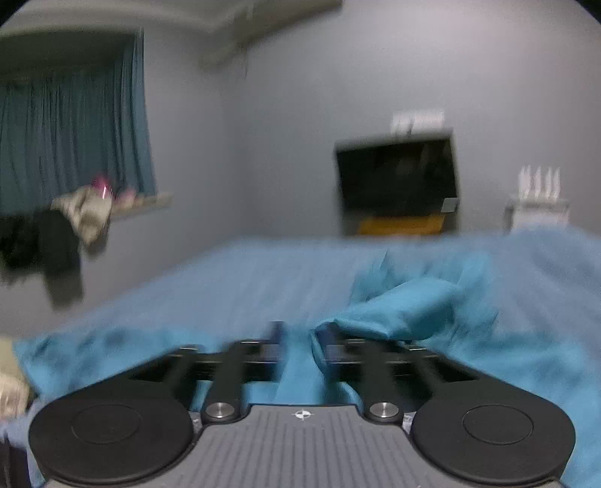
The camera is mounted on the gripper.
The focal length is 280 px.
> Measure the straight-line distance from the spot at x=382, y=283 to the spot at x=339, y=229.
1) 2.9 m
2) 1.6 m
2)
> Is the spot at x=339, y=229 farther from the camera than the spot at x=423, y=60?
1) Yes
2) No
1)
> Which object, the spot at x=382, y=283 or the spot at x=183, y=246, has more distance to the camera?
1) the spot at x=183, y=246
2) the spot at x=382, y=283
1)
